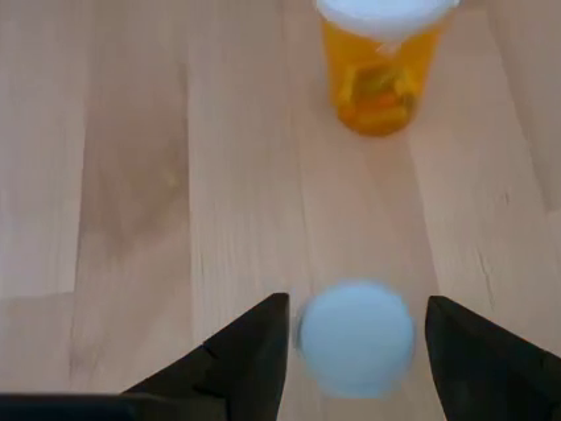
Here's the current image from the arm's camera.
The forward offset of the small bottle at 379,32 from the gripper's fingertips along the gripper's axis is 4.7 cm.
